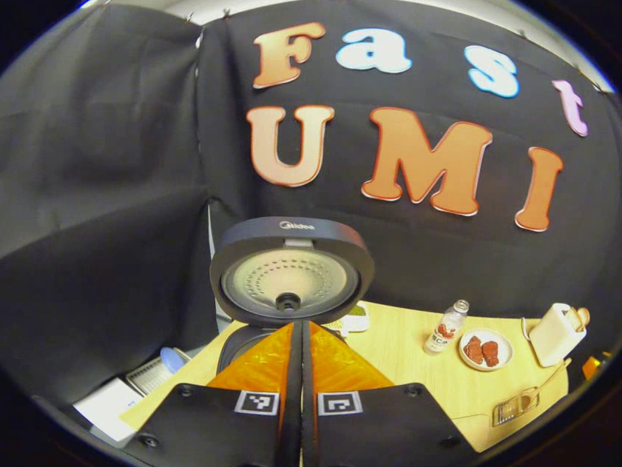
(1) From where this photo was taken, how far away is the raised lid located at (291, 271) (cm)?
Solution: Around 31.8 centimetres.
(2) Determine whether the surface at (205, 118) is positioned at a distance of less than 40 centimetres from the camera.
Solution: nope
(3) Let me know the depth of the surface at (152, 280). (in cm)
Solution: Close to 72.5 centimetres.
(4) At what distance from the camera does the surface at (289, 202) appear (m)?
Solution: 0.804 metres from the camera.
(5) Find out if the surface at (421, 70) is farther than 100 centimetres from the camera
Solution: nope
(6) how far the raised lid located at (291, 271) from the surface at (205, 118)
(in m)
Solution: Straight line: 0.871 metres.
